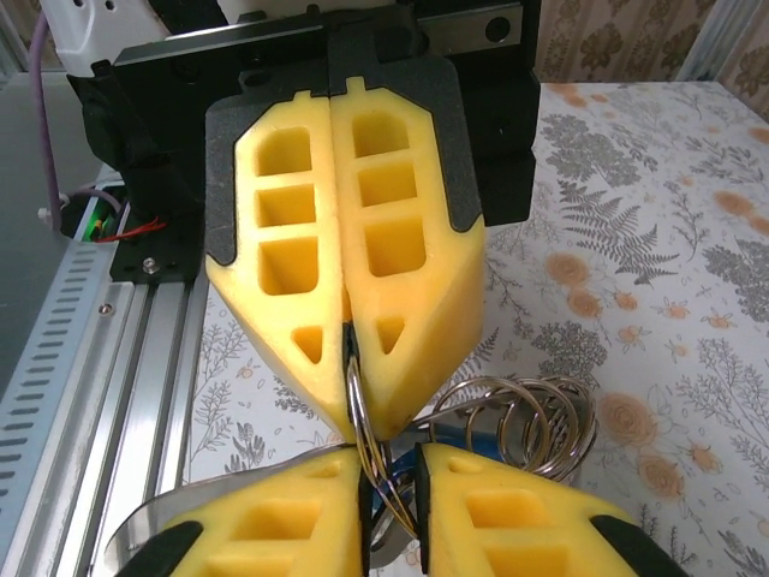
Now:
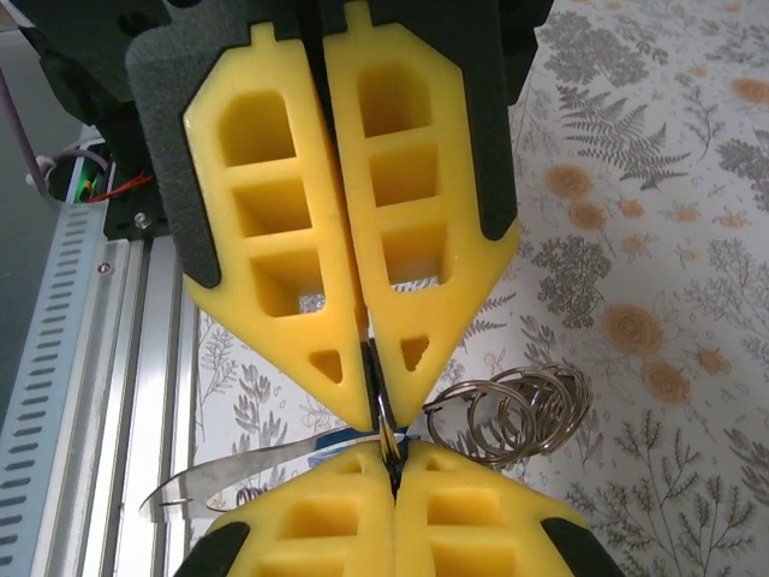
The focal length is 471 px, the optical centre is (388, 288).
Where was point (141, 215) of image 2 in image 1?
[150, 260]
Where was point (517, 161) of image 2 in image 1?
[519, 246]
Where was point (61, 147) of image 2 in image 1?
[77, 185]
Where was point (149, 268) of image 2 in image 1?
[151, 314]
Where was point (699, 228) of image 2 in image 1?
[689, 326]
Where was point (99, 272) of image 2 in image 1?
[99, 313]
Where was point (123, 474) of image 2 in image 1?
[97, 531]
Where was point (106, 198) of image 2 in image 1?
[116, 240]
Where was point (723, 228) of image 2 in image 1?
[712, 328]
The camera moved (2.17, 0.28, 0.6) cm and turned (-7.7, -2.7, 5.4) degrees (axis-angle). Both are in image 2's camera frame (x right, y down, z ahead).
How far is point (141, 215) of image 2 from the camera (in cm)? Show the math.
Match in image 1: (150, 260)
Lens distortion: small
With the camera's turn undone = (150, 260) rotated by (7.7, 2.7, -5.4) degrees = (170, 219)
Disparity in x = 170 − 141 = 29 px
Pixels from centre = 170 − 388 = -218 px
Depth = (focal length × move right − pixels from centre × move ahead) ÷ disparity = (471 × 2.17 − (-218) × 0.6) ÷ 29 = (1022.07 − (-130.8)) ÷ 29 = 1152.87 ÷ 29 = 39.8 cm
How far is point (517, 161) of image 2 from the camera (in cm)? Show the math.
Match in image 1: (519, 246)
Lens distortion: small
With the camera's turn undone = (519, 246) rotated by (7.7, 2.7, -5.4) degrees = (539, 166)
Disparity in x = 539 − 517 = 22 px
Pixels from centre = 539 − 388 = 151 px
Depth = (focal length × move right − pixels from centre × move ahead) ÷ disparity = (471 × 2.17 − 151 × 0.6) ÷ 22 = (1022.07 − 90.6) ÷ 22 = 931.47 ÷ 22 = 42.3 cm
